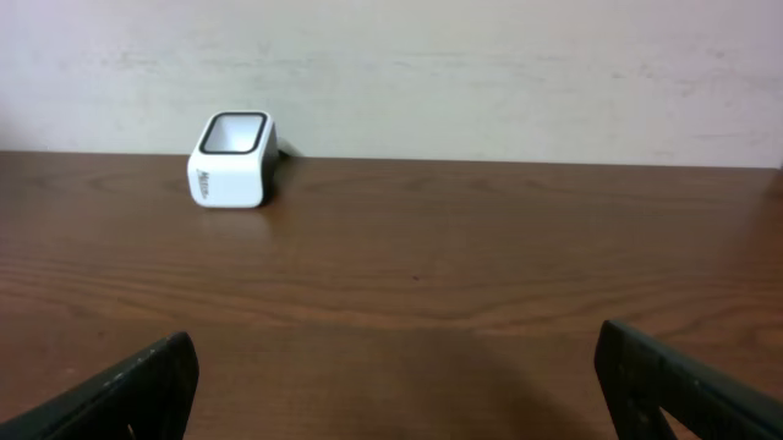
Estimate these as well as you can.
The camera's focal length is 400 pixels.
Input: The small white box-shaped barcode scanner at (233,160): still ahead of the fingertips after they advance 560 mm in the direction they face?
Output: No.
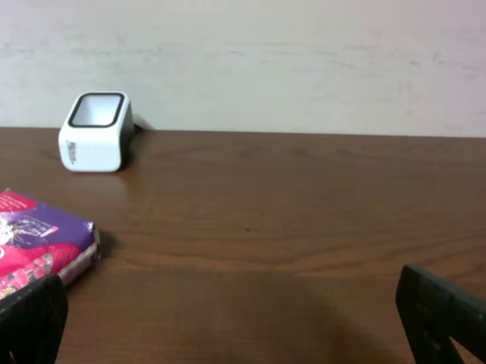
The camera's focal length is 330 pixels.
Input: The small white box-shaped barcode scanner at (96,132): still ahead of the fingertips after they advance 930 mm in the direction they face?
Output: No.
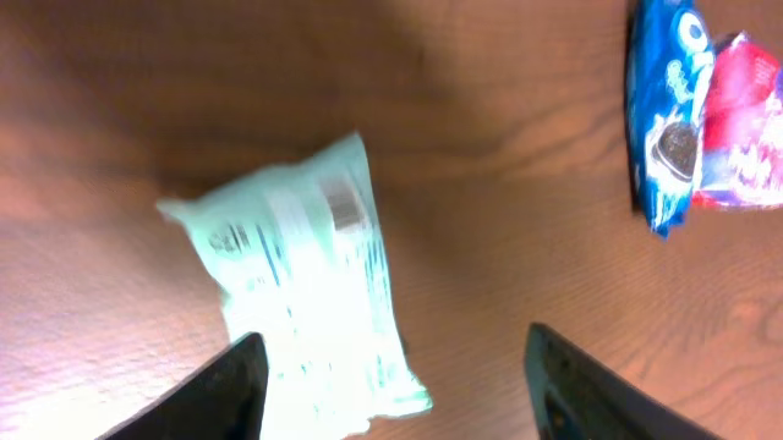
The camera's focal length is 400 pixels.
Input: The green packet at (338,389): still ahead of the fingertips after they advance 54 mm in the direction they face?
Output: Yes.
